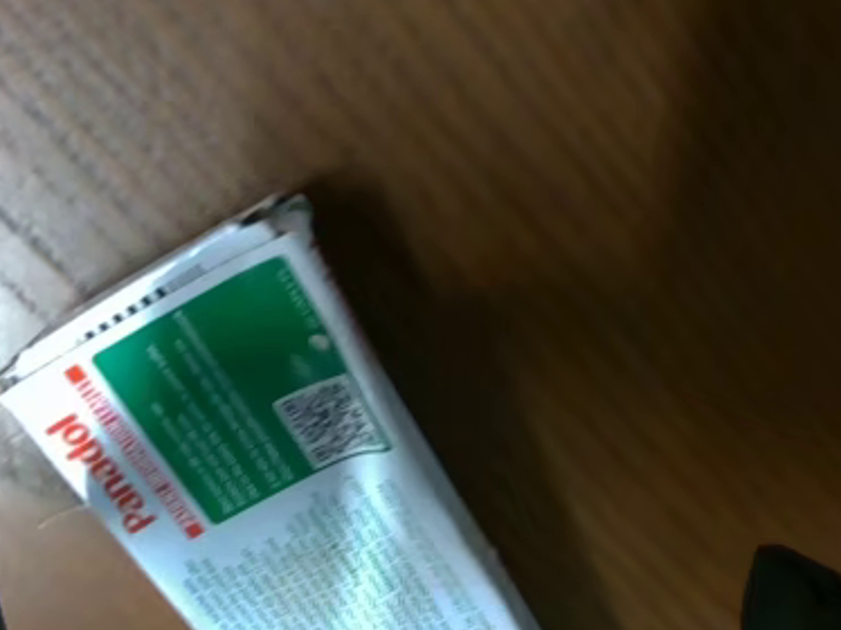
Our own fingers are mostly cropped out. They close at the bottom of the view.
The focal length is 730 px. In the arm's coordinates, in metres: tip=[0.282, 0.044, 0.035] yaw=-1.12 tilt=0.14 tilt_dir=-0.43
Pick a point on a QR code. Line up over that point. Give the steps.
QR code: at (324, 410)
Where the gripper would land: (338, 524)
Offset right in the image ≈ -0.002 m
Offset up in the image ≈ 0.021 m
Image right, in the arm's axes = (cos(yaw), sin(yaw)) = (cos(-1.12), sin(-1.12)) = (0.436, -0.900)
Image up, in the arm's axes = (-sin(yaw), cos(yaw)) = (0.900, 0.436)
Move = offset right × image right + offset up × image up = -0.002 × (0.436, -0.900) + 0.021 × (0.900, 0.436) = (0.018, 0.011) m
New position = tip + move = (0.282, 0.044) + (0.018, 0.011) = (0.300, 0.055) m
Length of the move = √(0.018² + 0.011²) = 0.021 m
Already lined up (within 0.02 m)? 0.021 ≥ 0.02, so no
